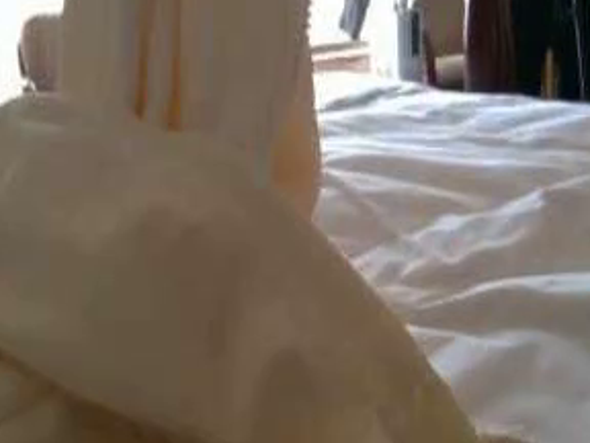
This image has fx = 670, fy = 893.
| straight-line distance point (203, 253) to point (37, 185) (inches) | 2.5 |
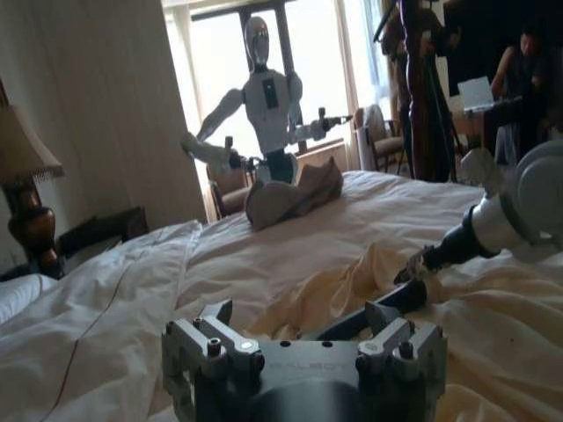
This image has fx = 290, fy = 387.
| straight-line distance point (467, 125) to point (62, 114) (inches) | 172.8 |
